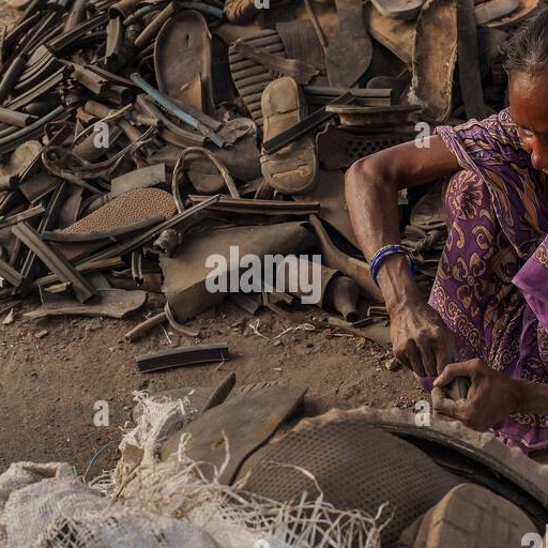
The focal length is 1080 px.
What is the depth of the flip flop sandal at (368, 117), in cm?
418.0
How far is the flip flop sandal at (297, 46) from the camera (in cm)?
469.1
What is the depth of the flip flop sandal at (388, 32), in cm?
446.9
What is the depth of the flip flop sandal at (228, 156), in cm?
451.6
